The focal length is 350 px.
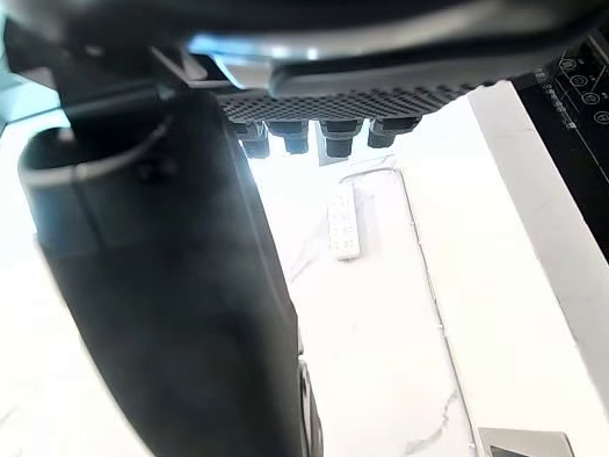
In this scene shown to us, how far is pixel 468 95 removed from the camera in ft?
1.08

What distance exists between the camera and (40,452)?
766mm

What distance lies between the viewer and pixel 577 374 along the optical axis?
0.22 metres

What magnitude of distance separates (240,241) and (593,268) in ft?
0.88

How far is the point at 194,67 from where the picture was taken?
0.05 m

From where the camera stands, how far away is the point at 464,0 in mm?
43

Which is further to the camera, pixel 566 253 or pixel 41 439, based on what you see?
pixel 41 439

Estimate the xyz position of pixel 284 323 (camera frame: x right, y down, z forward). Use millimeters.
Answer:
(-4, 18, 66)

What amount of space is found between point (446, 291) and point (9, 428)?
3.317 ft

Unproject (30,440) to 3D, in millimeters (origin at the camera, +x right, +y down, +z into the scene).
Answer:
(-601, 465, 790)

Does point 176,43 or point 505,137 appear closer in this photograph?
point 176,43

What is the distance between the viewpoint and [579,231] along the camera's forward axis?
0.24 meters

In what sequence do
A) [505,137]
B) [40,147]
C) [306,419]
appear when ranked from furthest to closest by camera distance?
[505,137] → [306,419] → [40,147]

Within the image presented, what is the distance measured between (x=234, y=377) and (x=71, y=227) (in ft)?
0.11

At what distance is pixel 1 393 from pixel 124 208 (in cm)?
117.1

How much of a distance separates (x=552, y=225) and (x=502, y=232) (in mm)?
60

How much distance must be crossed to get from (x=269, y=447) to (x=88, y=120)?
0.06 meters

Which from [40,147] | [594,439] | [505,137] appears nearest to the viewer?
[40,147]

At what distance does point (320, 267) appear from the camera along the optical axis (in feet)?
2.93

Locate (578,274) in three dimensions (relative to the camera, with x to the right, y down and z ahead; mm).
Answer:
(185, 31, 230)

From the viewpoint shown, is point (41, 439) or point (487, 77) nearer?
point (487, 77)

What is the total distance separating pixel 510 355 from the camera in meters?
0.36

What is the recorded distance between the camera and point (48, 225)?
46 millimetres
